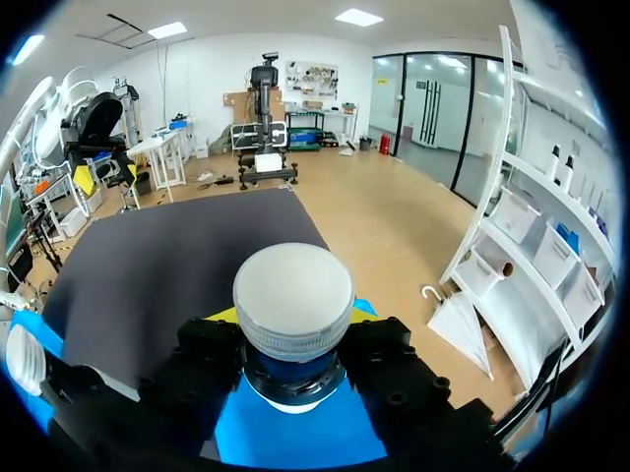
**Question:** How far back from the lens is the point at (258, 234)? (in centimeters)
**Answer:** roughly 41 centimeters

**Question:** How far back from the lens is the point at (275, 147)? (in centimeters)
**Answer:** roughly 238 centimeters

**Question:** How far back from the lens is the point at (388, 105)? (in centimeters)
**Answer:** roughly 356 centimeters

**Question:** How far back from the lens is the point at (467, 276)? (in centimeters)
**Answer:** roughly 97 centimeters

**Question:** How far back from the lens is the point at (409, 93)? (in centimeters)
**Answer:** roughly 295 centimeters

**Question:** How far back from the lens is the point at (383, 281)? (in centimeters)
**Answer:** roughly 131 centimeters

